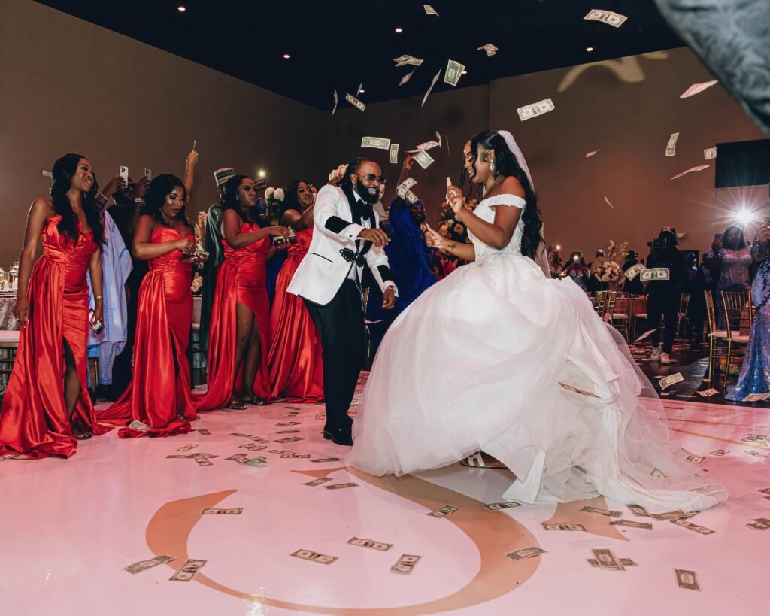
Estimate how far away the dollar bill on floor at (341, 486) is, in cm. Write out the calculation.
Edge pixels: (324, 487), (357, 484)
Physical span ≈ 14.6 cm
Span in pixels = √((357 − 324)² + (487 − 484)²) = 33 px
Focal length ≈ 630 px
Distance from the camera = focal length × physical span / span in pixels = 630 × 14.6 / 33 = 278.7 cm
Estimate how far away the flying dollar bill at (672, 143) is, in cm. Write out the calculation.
Edge pixels: (673, 133), (669, 157)
Physical span ≈ 24.5 cm
Span in pixels = √((673 − 669)² + (157 − 133)²) = 24 px
Distance from the camera = focal length × physical span / span in pixels = 630 × 24.5 / 24 = 643.1 cm
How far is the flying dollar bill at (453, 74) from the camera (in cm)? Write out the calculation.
Edge pixels: (457, 62), (451, 86)
Physical span ≈ 16.2 cm
Span in pixels = √((457 − 451)² + (86 − 62)²) = 25 px
Distance from the camera = focal length × physical span / span in pixels = 630 × 16.2 / 25 = 408.2 cm
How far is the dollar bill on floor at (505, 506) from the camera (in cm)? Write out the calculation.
Edge pixels: (486, 507), (521, 503)
Physical span ≈ 13.9 cm
Span in pixels = √((521 − 486)² + (507 − 503)²) = 35 px
Distance from the camera = focal length × physical span / span in pixels = 630 × 13.9 / 35 = 250.2 cm
